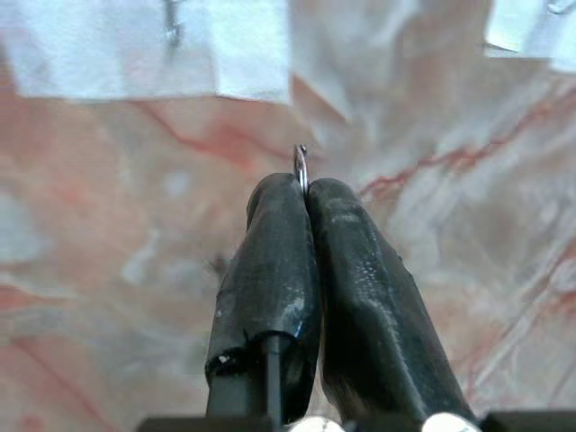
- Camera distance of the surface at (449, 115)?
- 20.0 cm
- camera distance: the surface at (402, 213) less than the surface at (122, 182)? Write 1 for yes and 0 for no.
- 0
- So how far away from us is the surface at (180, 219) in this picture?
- 16.1 cm
